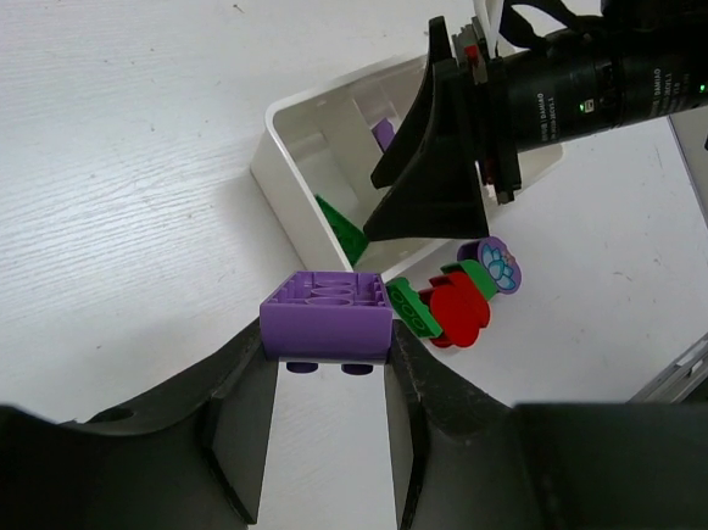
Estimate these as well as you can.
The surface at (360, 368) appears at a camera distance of 13.0 cm.
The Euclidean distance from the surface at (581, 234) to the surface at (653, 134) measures 23.6 cm.
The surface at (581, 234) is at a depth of 58.1 cm.
